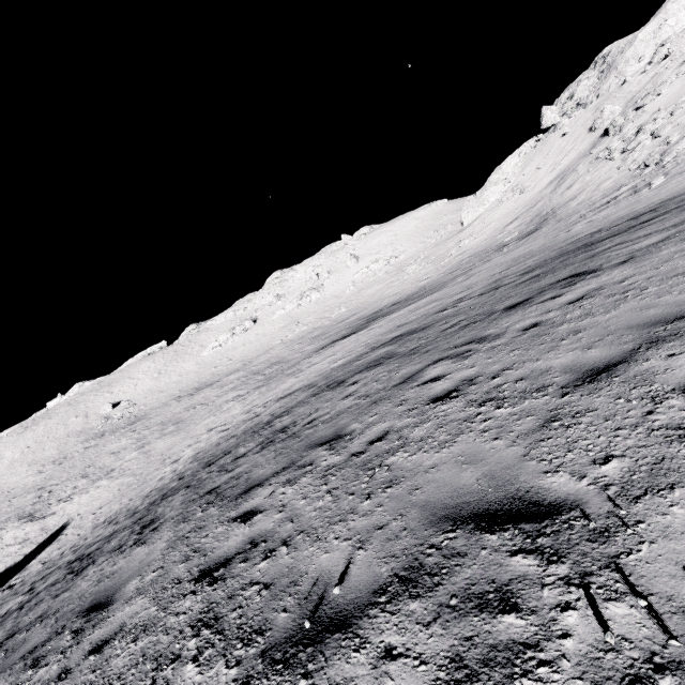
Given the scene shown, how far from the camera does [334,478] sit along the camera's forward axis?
4953 millimetres

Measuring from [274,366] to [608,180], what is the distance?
35.7 m

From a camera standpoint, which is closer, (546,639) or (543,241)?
(546,639)

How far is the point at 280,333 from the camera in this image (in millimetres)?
61406

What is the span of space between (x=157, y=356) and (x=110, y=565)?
7598cm

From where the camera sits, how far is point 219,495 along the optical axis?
23.6ft

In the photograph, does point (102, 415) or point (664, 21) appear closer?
point (664, 21)

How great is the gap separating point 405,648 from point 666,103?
45.5 m

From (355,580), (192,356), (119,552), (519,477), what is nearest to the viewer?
(355,580)

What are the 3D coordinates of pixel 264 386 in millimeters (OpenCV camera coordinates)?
(-6393, 3660, 28219)

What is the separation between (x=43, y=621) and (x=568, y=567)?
8.54m

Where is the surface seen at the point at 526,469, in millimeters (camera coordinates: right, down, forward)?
(1689, 1167, 3152)

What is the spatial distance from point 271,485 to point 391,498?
2832 millimetres

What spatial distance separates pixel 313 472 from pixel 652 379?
4520mm

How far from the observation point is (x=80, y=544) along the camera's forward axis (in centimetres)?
1686

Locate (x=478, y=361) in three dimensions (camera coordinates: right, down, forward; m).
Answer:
(2.62, 0.36, 6.58)

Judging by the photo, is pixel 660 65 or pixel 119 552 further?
pixel 660 65

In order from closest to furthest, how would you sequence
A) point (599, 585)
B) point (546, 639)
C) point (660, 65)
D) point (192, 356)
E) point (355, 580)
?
point (546, 639), point (599, 585), point (355, 580), point (660, 65), point (192, 356)

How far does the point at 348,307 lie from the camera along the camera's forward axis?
5488 centimetres

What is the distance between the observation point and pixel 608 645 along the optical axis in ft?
5.66

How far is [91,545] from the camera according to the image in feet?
42.2

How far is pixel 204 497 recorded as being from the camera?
7.76 metres

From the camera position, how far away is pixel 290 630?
8.90 feet
